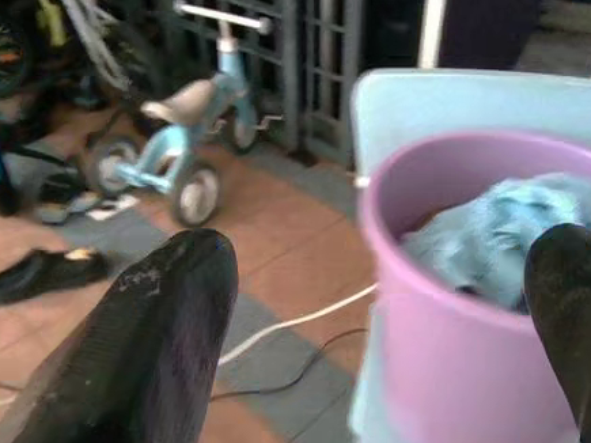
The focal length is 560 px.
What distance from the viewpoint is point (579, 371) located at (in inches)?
3.08

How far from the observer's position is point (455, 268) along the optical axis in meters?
0.468

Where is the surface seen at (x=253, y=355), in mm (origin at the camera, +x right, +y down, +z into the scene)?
(-82, 265, 1108)

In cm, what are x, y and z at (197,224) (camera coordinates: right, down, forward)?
(-24.6, 0.9, 143.6)

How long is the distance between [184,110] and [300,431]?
2.765ft

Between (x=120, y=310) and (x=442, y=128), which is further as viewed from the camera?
(x=442, y=128)

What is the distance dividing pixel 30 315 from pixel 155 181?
43.3 centimetres

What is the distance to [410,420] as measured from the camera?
24.17 inches

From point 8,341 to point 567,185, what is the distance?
109.6cm

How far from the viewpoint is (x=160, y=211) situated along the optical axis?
149.3 cm

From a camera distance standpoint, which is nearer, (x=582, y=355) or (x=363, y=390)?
(x=582, y=355)

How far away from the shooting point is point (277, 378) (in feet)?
3.490

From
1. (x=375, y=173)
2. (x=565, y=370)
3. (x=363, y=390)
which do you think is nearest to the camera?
(x=565, y=370)

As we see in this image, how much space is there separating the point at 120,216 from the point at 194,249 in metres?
1.457

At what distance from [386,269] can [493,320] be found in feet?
0.370

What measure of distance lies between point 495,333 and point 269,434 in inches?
25.26

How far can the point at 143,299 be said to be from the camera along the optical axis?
7.2 centimetres

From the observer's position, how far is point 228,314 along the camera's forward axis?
0.100m

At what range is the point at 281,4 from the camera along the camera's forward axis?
4.788 ft

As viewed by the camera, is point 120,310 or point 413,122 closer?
point 120,310

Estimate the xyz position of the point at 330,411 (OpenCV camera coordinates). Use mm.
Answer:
(65, 345, 1002)

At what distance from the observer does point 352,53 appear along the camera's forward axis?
4.634 feet

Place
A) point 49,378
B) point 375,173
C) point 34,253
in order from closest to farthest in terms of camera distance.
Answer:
point 49,378
point 375,173
point 34,253
